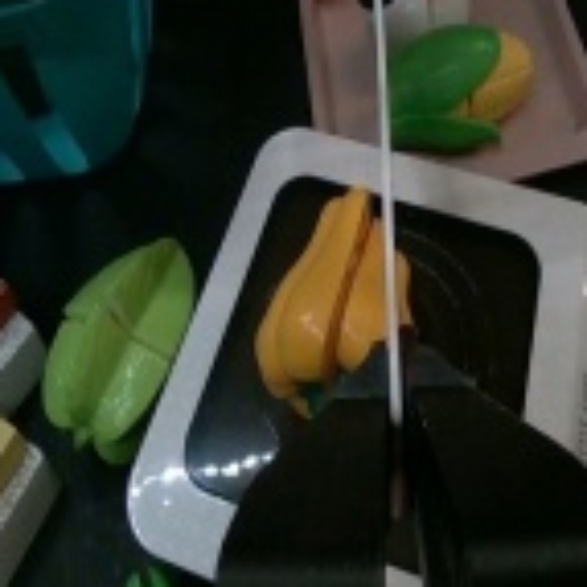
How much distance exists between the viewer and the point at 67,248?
288mm

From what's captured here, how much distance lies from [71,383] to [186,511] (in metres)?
0.051

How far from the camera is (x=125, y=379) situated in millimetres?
225

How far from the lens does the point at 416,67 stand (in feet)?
0.924

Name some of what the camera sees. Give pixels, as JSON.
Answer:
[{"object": "squash", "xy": [330, 289]}]

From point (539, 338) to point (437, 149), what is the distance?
96 mm

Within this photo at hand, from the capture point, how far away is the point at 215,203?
0.954 ft

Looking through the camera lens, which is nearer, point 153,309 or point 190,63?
point 153,309

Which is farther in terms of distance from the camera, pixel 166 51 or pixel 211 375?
pixel 166 51

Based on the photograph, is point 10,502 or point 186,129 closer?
point 10,502

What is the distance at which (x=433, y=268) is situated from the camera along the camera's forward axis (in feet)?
0.757

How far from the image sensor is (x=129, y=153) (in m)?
0.308

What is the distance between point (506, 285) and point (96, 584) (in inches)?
6.31

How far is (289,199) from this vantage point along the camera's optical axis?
25.5cm

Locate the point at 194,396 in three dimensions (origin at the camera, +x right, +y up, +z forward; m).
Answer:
(-0.032, -0.026, 0.220)

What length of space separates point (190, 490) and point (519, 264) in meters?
0.128

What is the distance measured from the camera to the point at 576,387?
0.201 m

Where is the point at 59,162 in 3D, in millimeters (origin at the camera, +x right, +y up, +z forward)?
(-102, 43, 291)
